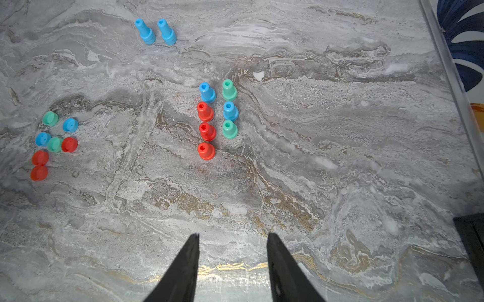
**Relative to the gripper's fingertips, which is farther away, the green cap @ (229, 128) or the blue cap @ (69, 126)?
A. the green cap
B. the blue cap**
B.

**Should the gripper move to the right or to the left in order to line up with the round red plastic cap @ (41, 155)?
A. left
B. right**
A.

